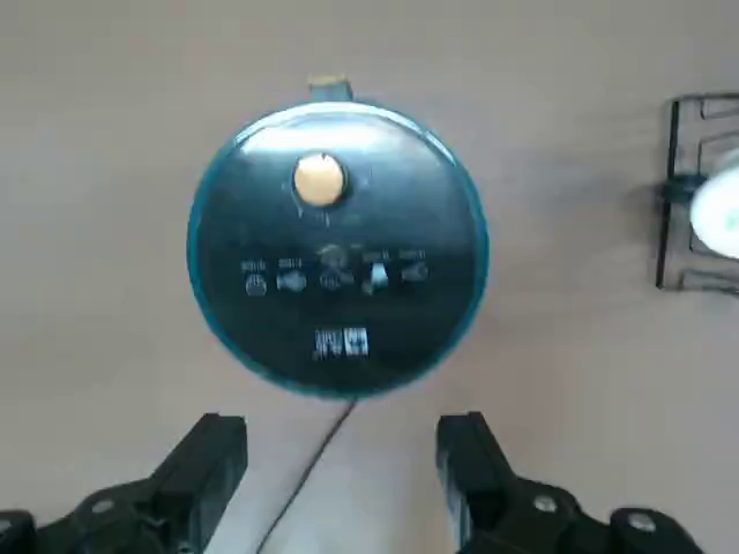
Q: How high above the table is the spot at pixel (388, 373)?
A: about 26.3 cm
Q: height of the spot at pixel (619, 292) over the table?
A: about 0.0 cm
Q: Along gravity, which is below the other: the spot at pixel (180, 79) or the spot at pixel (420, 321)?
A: the spot at pixel (180, 79)
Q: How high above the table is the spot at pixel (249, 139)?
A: about 25.9 cm
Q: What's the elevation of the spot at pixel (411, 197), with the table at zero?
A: about 26.0 cm
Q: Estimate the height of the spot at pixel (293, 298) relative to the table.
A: about 26.2 cm
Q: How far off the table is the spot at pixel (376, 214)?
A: about 26.1 cm
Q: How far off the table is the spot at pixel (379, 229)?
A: about 26.1 cm
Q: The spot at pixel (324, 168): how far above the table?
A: about 28.0 cm
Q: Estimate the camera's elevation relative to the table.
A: about 56.2 cm
